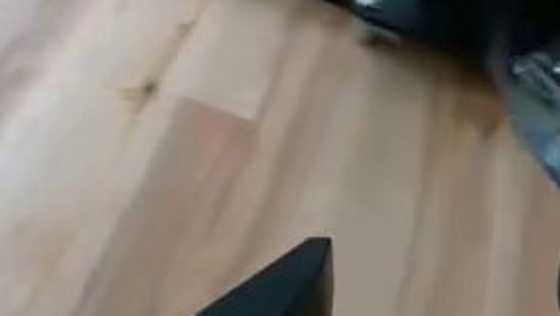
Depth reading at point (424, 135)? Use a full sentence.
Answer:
Measured from the camera, point (424, 135) is 0.305 m away.
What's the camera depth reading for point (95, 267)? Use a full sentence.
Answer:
The distance between the lens and point (95, 267) is 0.256 m.
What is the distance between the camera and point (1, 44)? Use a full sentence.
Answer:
Measured from the camera, point (1, 44) is 0.306 m away.
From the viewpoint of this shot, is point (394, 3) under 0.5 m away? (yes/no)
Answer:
yes
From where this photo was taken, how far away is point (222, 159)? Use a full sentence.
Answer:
Relative to the camera, point (222, 159) sits at a depth of 0.287 m.
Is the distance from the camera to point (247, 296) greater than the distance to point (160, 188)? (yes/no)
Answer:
no
